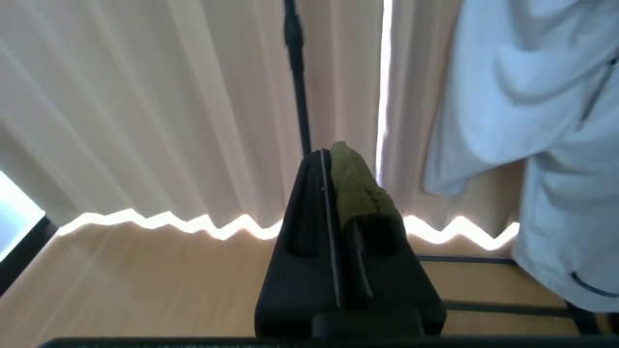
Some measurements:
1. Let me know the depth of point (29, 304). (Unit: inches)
44.4
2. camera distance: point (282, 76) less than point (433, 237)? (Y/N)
Y
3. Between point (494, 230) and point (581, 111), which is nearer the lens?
point (581, 111)
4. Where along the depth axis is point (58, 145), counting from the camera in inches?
41.9
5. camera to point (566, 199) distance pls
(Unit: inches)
24.6
